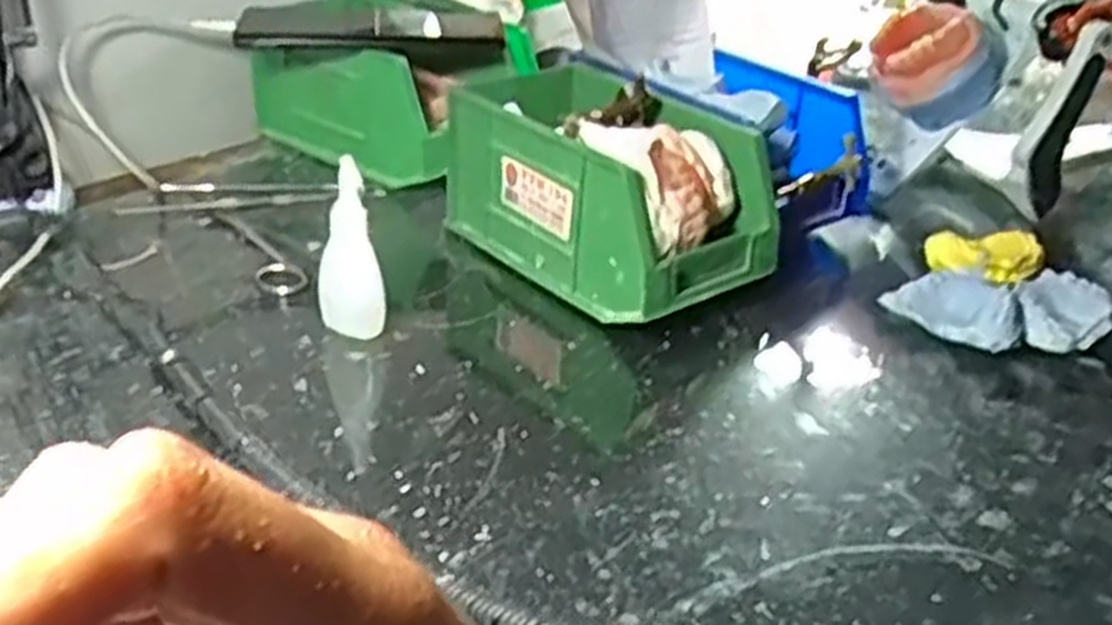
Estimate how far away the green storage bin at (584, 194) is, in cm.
58.2
